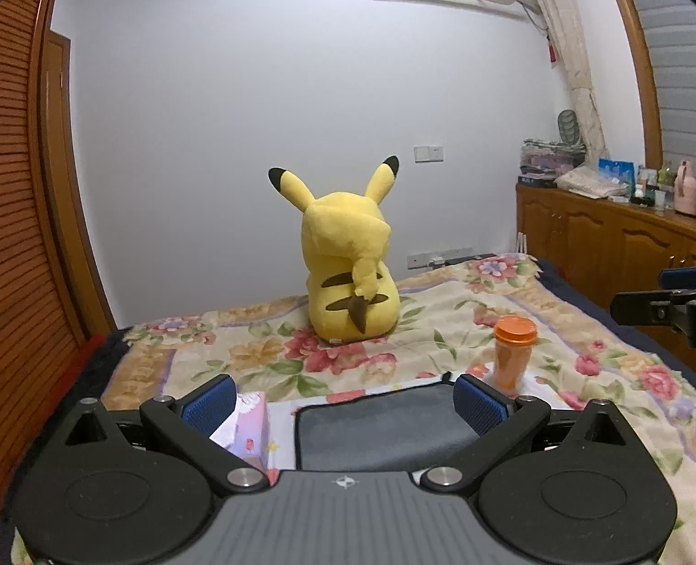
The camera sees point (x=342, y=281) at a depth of 32 in.
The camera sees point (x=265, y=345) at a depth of 34 in.
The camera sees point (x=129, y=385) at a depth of 26 in.
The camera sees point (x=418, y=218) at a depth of 72 in.
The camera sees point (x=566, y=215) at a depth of 58 in.
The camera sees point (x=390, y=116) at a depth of 64 in.
